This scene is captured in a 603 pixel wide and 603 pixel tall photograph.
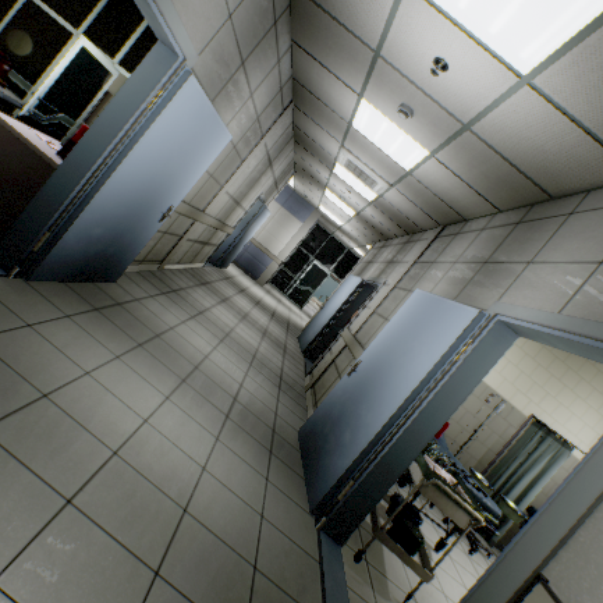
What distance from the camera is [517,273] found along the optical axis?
11.7 feet

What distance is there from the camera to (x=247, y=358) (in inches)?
242

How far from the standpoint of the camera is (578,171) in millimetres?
3304

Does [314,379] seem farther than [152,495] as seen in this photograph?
Yes

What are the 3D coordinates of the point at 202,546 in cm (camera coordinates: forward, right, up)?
(239, -52, -127)

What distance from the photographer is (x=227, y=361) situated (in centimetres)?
541

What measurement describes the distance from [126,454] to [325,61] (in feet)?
13.7

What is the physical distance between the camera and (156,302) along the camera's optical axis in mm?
5339

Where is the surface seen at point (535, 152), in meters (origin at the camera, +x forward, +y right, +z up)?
(3.46, 1.82, 1.17)

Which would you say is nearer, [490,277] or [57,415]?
[57,415]

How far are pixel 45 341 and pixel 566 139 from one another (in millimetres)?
3786

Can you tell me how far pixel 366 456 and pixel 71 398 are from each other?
84.1 inches

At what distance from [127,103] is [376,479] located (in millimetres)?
3316

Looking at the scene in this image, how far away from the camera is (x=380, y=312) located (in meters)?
6.48

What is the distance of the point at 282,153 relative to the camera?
28.8 ft

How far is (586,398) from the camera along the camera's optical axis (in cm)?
704

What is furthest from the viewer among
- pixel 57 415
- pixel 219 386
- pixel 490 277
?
pixel 219 386

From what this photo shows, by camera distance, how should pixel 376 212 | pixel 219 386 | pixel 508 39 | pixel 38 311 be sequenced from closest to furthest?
pixel 508 39 → pixel 38 311 → pixel 219 386 → pixel 376 212

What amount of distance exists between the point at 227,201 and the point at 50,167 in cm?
437

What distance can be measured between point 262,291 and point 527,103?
11.8m

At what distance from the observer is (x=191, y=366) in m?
4.40

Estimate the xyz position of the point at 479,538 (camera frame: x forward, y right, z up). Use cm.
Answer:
(698, 264, -350)
